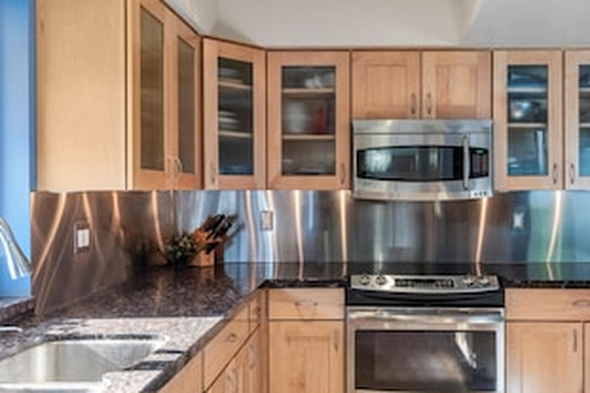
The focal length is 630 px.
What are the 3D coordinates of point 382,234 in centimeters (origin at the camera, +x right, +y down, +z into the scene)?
(52, 23, 369)

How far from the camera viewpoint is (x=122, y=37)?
2335 millimetres

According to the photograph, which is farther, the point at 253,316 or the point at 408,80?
the point at 408,80

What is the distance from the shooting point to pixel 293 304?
3064 mm

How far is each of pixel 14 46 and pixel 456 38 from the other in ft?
6.80

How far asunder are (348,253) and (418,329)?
0.86 meters

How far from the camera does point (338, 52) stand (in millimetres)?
3446

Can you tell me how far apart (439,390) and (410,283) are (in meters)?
0.52

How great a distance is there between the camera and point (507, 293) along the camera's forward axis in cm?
295

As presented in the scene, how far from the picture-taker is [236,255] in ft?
12.4

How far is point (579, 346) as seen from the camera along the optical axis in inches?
114

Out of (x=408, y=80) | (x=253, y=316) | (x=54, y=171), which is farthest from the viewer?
(x=408, y=80)

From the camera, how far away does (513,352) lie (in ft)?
9.61

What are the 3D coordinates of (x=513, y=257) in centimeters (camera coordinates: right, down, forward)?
(128, 35, 359)

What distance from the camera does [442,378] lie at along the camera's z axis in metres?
2.93

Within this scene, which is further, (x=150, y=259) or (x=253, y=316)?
(x=150, y=259)

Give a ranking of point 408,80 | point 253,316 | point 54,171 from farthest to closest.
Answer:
point 408,80 → point 253,316 → point 54,171

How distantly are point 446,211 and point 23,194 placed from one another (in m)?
2.27

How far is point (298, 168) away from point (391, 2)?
98cm

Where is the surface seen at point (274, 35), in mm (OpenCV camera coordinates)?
(-99, -840, 3431)

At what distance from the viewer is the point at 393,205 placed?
3690mm

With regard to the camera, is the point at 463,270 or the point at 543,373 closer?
the point at 543,373

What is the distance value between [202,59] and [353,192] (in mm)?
1022
